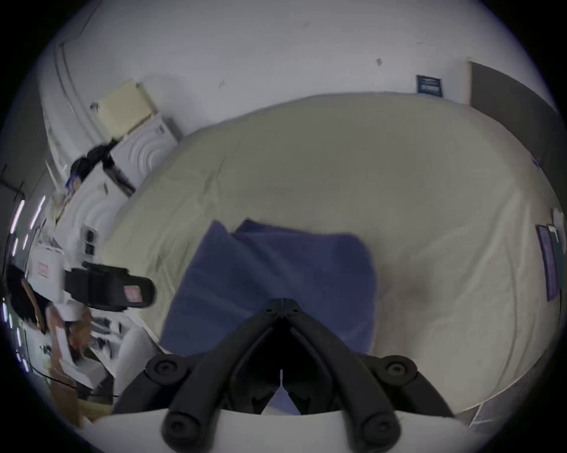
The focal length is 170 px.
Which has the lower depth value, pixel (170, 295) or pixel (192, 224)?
pixel (170, 295)

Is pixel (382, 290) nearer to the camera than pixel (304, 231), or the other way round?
pixel (382, 290)

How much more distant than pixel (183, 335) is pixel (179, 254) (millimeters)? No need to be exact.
103 mm

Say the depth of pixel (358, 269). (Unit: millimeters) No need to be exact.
183 mm

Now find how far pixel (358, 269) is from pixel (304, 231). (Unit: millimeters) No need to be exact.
89 mm

